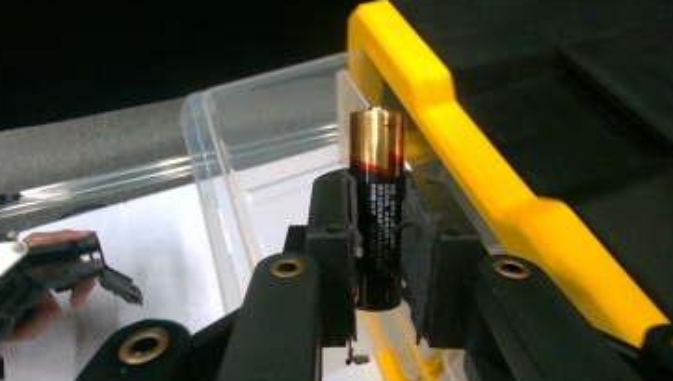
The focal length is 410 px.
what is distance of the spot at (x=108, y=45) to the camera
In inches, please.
44.2 inches
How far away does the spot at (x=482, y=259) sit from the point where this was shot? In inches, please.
2.8 inches
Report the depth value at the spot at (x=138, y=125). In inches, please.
58.3 inches
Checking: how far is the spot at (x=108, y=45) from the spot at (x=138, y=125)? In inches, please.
16.0 inches
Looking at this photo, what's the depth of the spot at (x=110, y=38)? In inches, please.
43.5 inches
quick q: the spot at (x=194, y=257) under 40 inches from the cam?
yes
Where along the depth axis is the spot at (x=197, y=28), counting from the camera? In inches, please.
44.5 inches
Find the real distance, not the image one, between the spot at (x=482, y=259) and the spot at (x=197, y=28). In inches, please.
48.5 inches
